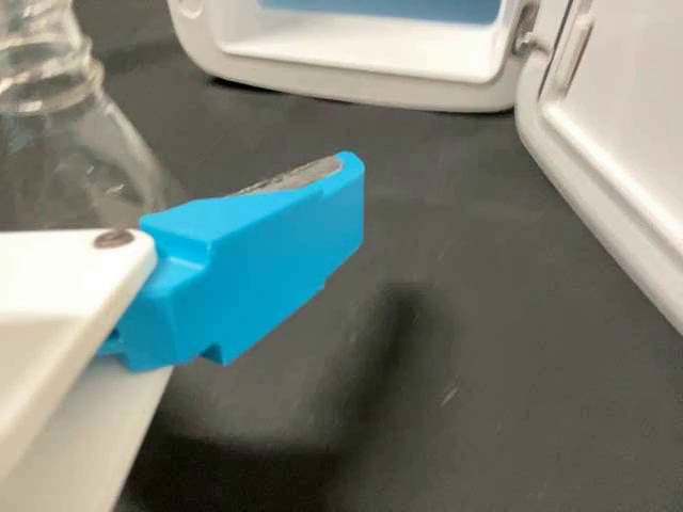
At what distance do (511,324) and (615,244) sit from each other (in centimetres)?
7.5

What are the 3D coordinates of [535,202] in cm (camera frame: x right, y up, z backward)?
(11.5, 3.2, -27.3)

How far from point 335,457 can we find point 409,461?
0.090 ft

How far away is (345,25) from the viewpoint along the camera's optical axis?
38.1cm

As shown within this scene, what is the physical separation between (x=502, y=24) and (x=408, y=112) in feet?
0.294

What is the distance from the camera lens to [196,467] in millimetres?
174

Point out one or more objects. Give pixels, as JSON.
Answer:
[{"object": "glass", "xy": [64, 139]}]

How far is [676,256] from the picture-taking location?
8.00 inches

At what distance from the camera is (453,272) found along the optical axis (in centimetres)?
23.7

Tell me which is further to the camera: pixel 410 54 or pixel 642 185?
pixel 410 54

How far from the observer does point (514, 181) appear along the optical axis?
0.939ft

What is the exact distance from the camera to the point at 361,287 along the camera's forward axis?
231mm

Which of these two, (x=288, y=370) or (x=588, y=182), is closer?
(x=288, y=370)

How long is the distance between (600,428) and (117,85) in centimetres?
39.8

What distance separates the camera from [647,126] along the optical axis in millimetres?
216

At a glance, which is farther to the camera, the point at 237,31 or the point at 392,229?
the point at 237,31

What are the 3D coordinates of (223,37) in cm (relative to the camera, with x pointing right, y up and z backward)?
(-8.6, 16.5, -35.3)

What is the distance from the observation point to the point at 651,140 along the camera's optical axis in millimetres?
214
